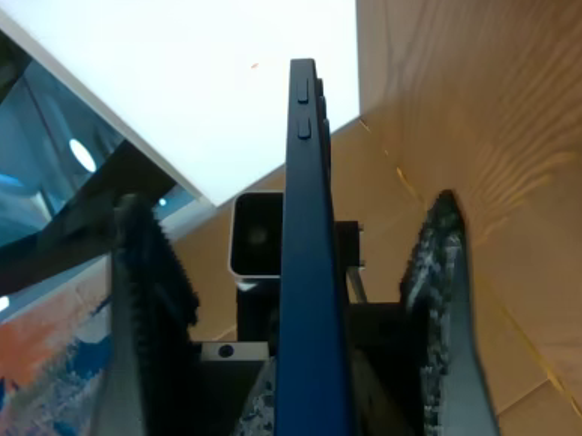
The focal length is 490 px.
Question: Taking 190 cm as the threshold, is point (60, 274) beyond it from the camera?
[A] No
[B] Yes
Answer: [A] No

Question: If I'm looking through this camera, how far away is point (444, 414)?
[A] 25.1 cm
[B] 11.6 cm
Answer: [B] 11.6 cm

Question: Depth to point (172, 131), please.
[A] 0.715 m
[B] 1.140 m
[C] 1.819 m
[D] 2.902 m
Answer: [A] 0.715 m

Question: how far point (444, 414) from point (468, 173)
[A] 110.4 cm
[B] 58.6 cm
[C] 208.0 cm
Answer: [B] 58.6 cm

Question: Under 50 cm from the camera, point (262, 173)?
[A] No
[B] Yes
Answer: [A] No

